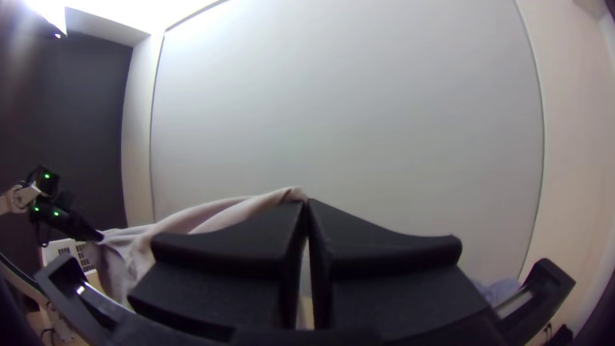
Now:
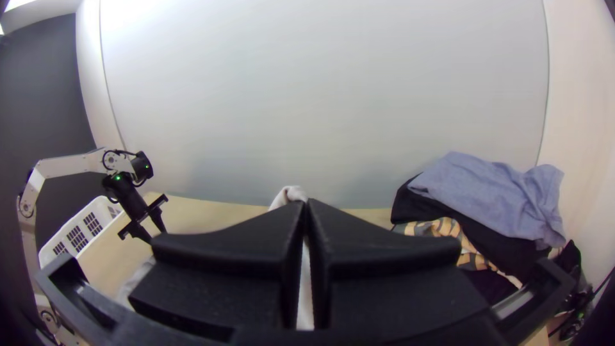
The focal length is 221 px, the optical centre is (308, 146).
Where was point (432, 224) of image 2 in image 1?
hidden
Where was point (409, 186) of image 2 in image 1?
hidden
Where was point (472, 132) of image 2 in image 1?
hidden
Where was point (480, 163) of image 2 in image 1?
hidden
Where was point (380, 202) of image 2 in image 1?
hidden
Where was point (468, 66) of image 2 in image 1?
[460, 195]
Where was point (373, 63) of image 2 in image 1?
[381, 193]
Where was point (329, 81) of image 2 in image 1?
[344, 203]
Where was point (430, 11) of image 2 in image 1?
[435, 150]
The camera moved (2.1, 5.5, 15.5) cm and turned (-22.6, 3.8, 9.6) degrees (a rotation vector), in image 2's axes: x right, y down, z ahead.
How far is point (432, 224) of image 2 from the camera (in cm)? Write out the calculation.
Same point in image 1: hidden, so can't triangulate
Depth ≈ 28.1 cm
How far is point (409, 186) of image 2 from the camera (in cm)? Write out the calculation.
Same point in image 1: hidden, so can't triangulate
Depth ≈ 34.8 cm
